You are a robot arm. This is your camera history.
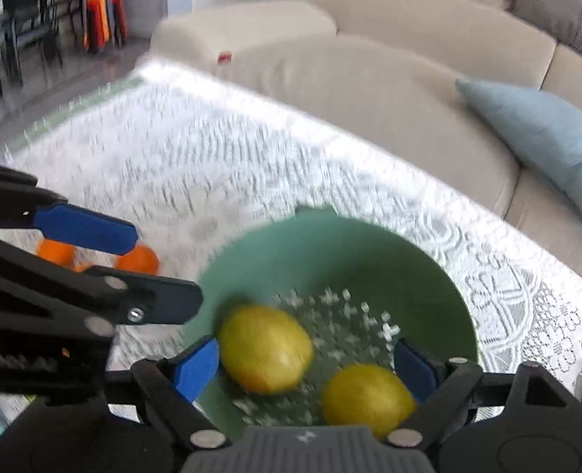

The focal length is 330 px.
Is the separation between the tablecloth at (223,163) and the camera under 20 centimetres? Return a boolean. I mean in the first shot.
False
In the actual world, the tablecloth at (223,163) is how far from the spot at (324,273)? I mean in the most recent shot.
23.3 centimetres.
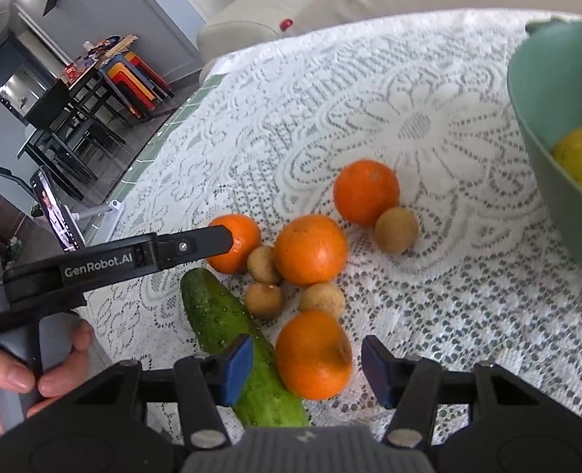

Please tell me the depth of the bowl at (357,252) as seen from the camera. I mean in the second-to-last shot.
27.5 centimetres.
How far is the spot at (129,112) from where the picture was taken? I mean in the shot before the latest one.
54.4 centimetres.
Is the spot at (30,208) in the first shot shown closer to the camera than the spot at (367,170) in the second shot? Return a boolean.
True
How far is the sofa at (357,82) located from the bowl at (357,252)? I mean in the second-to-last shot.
52.3 centimetres.
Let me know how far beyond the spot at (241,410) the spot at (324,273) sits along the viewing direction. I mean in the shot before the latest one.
6.7 centimetres.
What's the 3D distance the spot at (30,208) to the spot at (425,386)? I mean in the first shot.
17.4 centimetres.
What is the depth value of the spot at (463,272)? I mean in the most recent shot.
17.0 centimetres.
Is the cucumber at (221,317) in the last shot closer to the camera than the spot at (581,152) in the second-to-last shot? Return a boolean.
True
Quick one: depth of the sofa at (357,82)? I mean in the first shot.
65.8 centimetres.
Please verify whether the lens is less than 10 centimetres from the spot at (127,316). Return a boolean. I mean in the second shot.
False
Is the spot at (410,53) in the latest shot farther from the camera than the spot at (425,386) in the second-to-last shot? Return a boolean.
True
